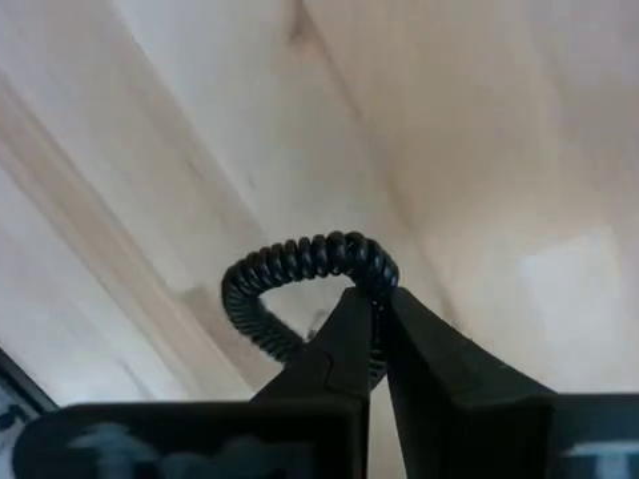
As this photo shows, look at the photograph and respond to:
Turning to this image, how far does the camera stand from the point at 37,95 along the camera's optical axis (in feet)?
0.45

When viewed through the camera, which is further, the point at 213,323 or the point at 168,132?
the point at 213,323

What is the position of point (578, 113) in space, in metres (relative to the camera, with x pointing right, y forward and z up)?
(0.063, 0.102, 0.031)

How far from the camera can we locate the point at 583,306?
0.404ft

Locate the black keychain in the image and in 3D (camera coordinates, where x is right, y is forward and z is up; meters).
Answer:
(298, 272), at (-0.005, 0.111, -0.008)

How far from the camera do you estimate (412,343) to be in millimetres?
75

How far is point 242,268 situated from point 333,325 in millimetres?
48

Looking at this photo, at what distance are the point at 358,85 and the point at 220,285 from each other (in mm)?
81

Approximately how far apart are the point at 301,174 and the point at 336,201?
1.3 cm

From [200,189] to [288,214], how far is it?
0.03 m

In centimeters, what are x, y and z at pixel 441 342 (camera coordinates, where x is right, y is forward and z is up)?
(2.1, 7.4, -1.8)

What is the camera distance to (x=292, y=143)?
0.403 feet

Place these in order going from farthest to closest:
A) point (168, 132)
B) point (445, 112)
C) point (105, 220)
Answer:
point (105, 220), point (168, 132), point (445, 112)

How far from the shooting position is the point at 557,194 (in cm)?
11.2

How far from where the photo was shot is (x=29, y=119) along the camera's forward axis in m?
0.14

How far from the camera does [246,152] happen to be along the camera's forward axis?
127 mm

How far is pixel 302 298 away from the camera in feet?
0.47

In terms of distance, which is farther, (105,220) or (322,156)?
(105,220)
